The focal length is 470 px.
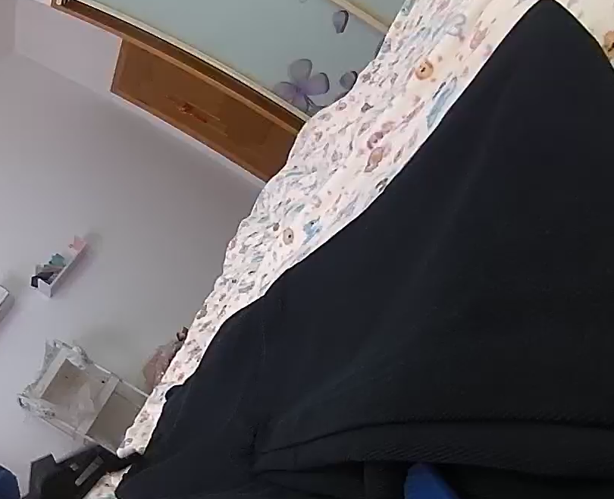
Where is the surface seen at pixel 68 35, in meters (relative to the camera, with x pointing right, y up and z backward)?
(-1.796, 1.837, -3.160)

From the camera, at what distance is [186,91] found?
3328mm

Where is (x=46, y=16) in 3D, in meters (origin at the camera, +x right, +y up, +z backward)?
(-1.953, 2.018, -3.039)

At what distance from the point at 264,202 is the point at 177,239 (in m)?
2.10

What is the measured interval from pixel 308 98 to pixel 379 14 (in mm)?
671

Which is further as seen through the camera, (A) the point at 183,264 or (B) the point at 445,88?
(A) the point at 183,264

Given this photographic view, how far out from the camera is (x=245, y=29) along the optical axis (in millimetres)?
2309

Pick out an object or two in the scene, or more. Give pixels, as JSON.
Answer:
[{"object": "pants", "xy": [502, 293]}]

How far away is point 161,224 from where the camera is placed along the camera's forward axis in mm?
3147

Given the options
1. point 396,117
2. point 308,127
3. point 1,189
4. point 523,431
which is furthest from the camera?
point 1,189

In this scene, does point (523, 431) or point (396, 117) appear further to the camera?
point (396, 117)

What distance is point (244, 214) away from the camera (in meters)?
3.58

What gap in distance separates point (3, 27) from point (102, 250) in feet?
7.50

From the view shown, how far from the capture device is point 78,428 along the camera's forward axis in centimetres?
197.0

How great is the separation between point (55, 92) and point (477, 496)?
13.477 feet

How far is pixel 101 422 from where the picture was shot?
6.836 ft

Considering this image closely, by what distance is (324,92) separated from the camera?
8.079 ft

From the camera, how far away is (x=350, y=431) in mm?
130
